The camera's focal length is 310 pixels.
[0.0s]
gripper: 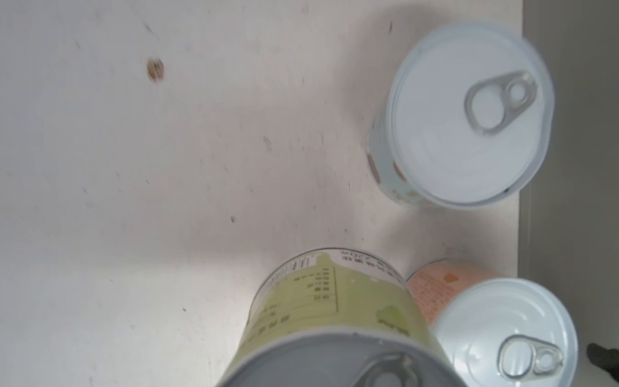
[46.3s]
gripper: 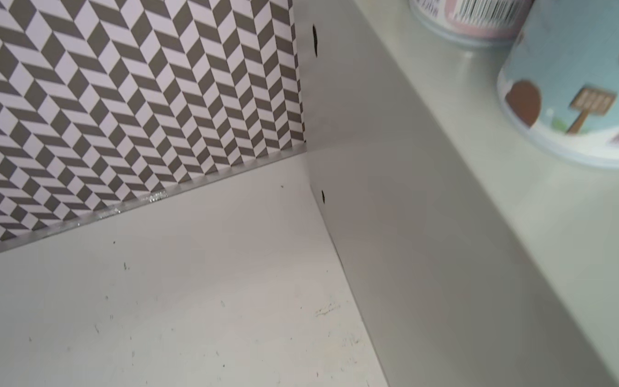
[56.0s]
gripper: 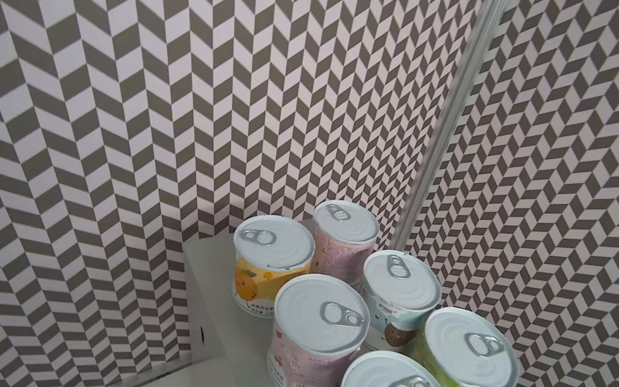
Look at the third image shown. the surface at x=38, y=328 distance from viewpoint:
433 mm
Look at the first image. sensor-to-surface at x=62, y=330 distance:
192 mm
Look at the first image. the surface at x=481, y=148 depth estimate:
138 mm
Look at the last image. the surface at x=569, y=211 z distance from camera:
546 mm
